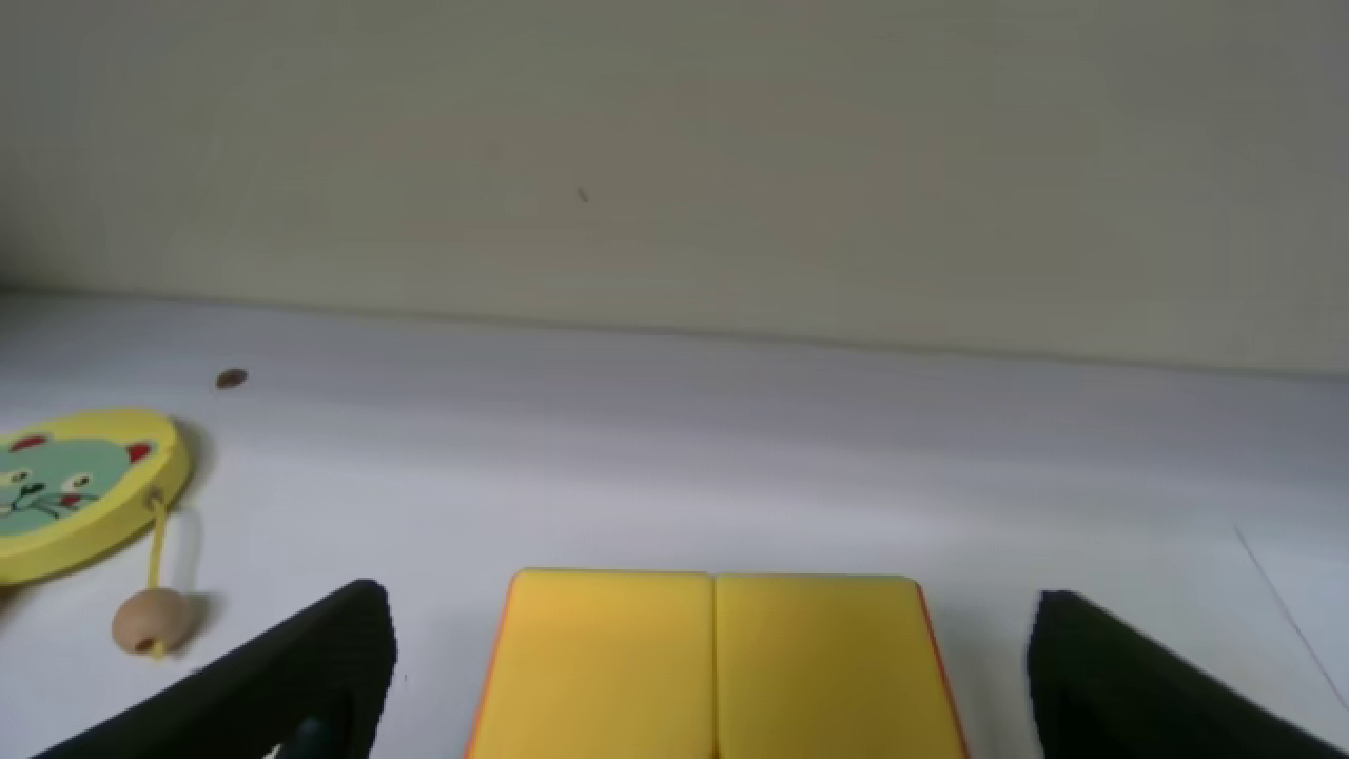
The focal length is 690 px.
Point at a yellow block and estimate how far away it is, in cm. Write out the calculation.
Pixel: (831, 682)
Edges: (717, 667), (941, 667)
Span in the image = 941 - 717 = 224 px
Real span ≈ 2.8 cm
Depth = focal length × real span / span in the image = 690 × 2.8 / 224 = 8.6 cm
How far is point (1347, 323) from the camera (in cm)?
19.6
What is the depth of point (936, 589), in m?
0.15
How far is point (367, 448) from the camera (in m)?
0.18
